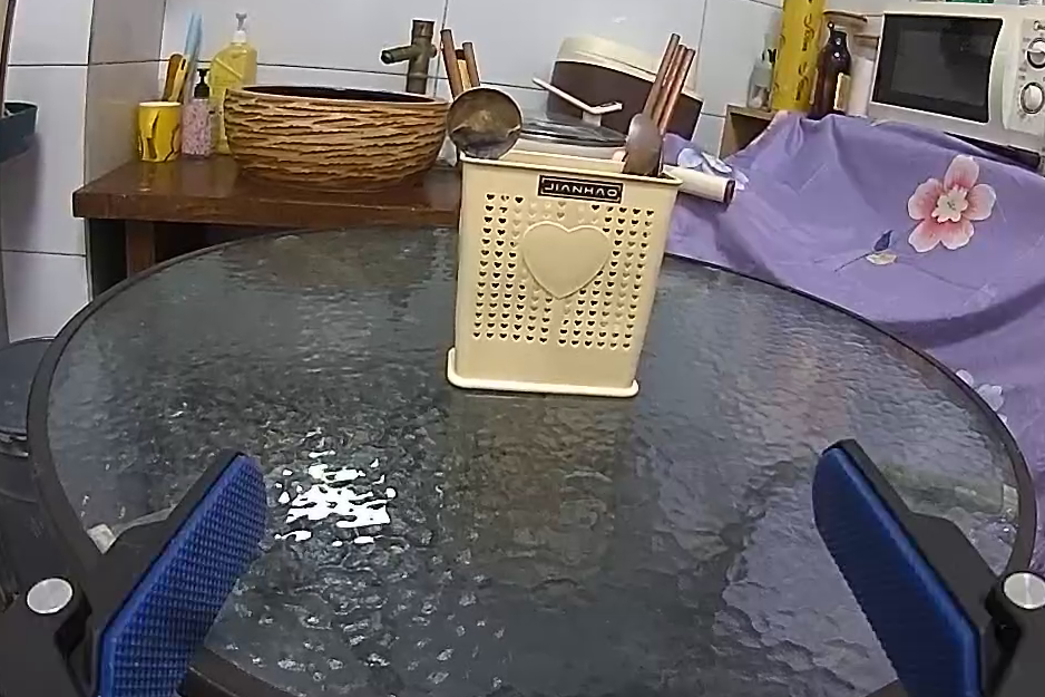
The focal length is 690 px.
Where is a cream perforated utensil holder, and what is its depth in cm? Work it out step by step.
Pixel: (558, 273)
Endpoints: (458, 267), (656, 281)
Apparent size = √((656 - 458)² + (281 - 267)²) = 198 px
Physical size ≈ 13.1 cm
Depth = focal length · physical size / apparent size = 690 · 13.1 / 198 = 45.7 cm
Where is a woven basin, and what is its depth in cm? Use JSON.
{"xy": [332, 134], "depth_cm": 94.9}
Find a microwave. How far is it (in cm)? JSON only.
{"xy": [965, 67], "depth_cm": 99.8}
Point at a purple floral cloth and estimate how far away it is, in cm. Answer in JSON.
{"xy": [1043, 284], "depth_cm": 69.9}
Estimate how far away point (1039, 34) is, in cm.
83.3
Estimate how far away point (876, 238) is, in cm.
101.3
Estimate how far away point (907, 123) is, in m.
1.118
